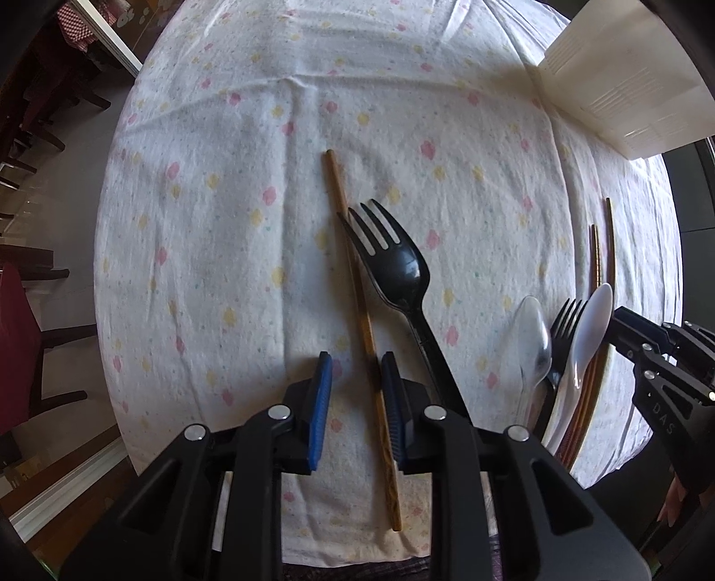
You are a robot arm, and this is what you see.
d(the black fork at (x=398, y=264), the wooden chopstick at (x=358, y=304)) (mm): 27
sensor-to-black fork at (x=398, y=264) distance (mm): 121
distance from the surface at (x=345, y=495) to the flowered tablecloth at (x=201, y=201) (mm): 184
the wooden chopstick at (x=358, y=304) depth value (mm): 129
